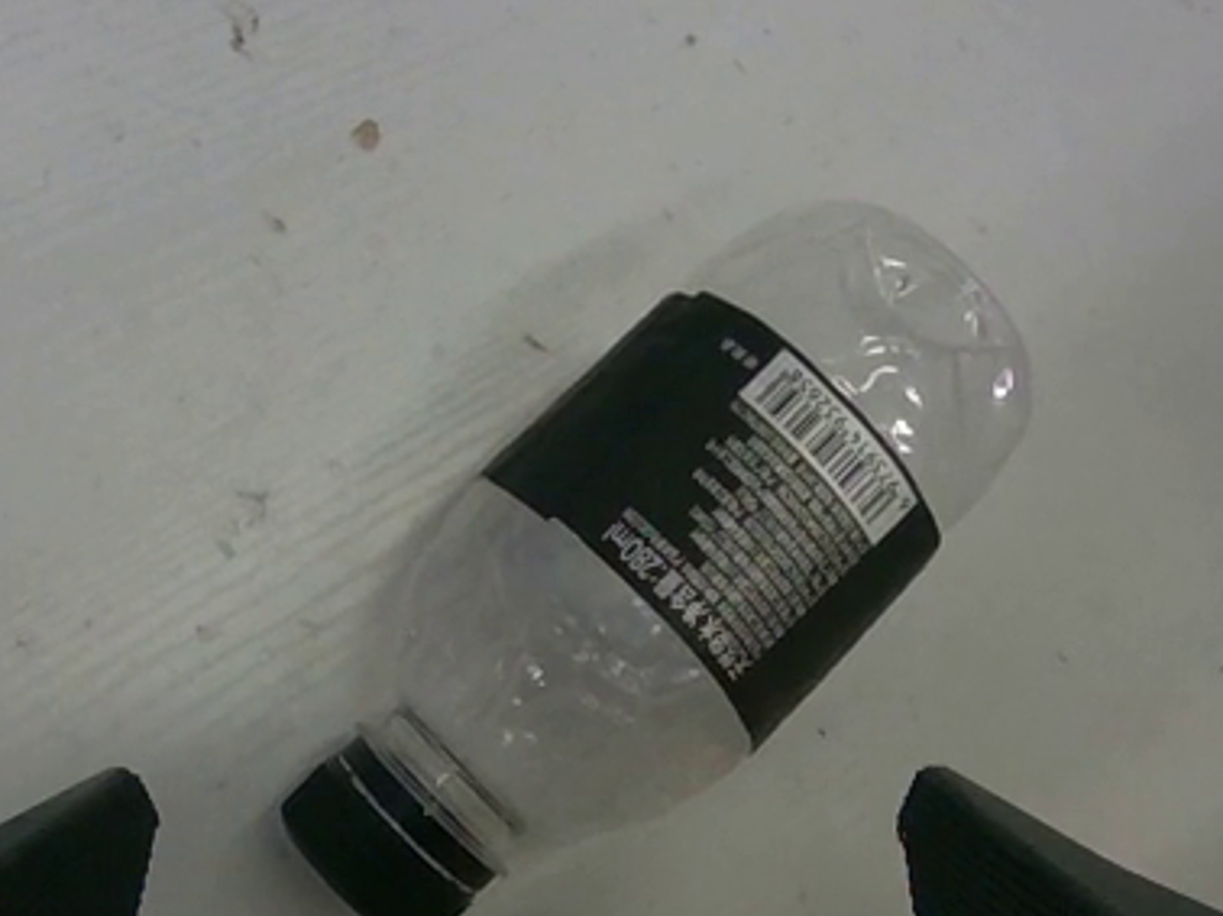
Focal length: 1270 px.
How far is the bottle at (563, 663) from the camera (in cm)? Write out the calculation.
Real size: about 13.2 cm
Endpoints: (337, 890), (964, 263)
Size in the image = sqrt((964 - 337)^2 + (890 - 263)^2) = 887 px
Distance = focal length * real size / size in the image = 1270 * 13.2 / 887 = 18.9 cm
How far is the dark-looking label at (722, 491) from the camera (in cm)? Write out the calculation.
Real size: about 5.6 cm
Endpoints: (595, 366), (862, 630)
Size in the image = sqrt((862 - 595)^2 + (630 - 366)^2) = 375 px
Distance = focal length * real size / size in the image = 1270 * 5.6 / 375 = 19.0 cm
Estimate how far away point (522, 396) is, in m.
0.23
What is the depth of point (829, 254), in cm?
18.6
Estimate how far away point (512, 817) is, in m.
0.19
